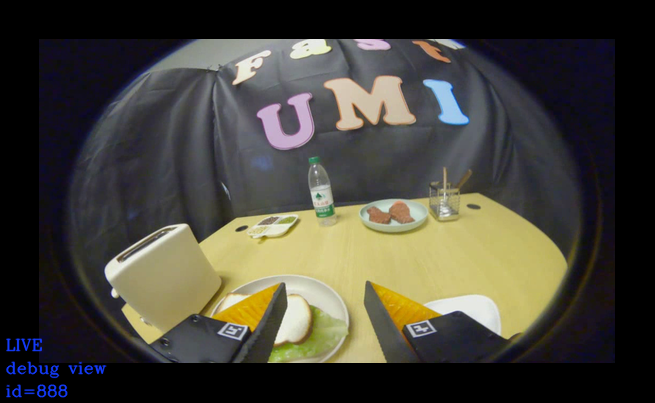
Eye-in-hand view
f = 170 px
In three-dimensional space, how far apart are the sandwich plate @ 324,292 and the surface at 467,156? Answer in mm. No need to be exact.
Roughly 879 mm
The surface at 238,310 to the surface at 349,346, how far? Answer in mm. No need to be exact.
Roughly 175 mm
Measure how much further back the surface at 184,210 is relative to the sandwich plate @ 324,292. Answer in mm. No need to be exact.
Roughly 435 mm
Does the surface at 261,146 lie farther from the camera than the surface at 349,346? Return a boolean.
True
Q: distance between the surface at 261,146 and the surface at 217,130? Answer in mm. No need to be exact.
Roughly 364 mm
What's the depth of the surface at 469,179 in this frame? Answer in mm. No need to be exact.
Roughly 621 mm
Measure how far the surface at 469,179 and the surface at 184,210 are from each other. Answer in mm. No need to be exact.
Roughly 1420 mm
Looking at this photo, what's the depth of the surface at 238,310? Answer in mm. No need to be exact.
Roughly 82 mm
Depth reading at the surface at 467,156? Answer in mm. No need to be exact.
Roughly 606 mm
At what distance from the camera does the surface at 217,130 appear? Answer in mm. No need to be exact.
Roughly 841 mm
